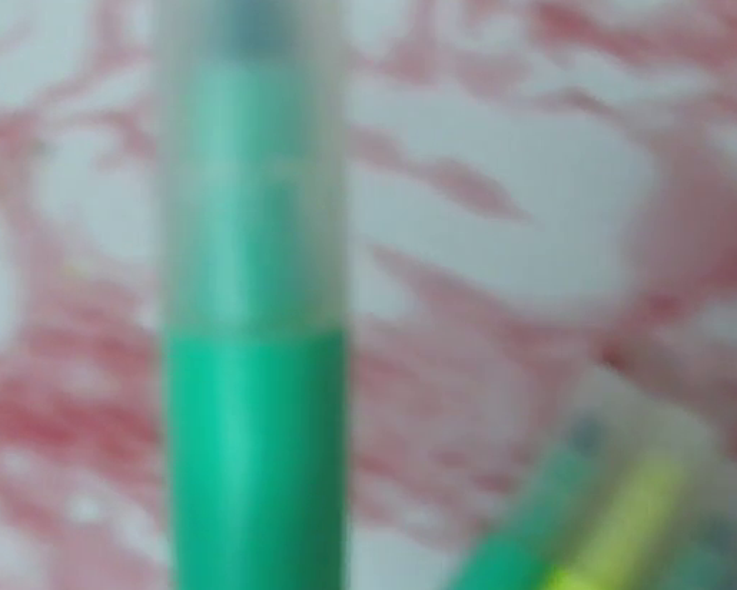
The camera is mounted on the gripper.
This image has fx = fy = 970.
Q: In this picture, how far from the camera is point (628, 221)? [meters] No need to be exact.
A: 0.19 m.
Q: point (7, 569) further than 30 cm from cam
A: Nope.
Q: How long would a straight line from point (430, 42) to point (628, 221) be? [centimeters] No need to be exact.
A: 6 cm.
